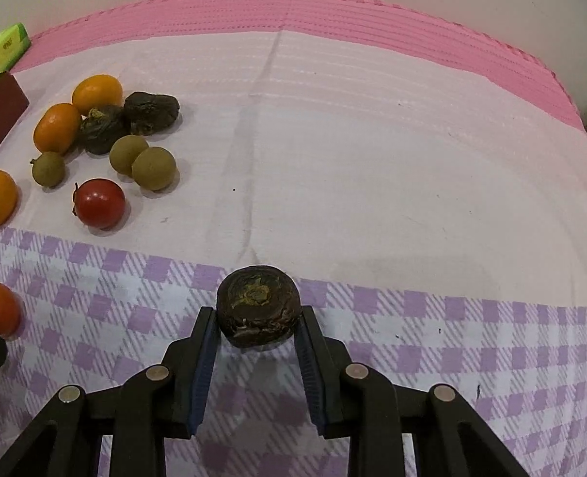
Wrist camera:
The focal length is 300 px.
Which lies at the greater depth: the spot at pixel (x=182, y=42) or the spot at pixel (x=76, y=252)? The spot at pixel (x=182, y=42).
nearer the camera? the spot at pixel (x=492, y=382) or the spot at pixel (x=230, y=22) The spot at pixel (x=492, y=382).
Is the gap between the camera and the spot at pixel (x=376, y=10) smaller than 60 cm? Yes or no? Yes.
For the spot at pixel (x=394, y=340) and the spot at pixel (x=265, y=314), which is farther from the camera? The spot at pixel (x=394, y=340).
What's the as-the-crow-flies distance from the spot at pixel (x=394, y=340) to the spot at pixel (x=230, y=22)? 33.6 cm.
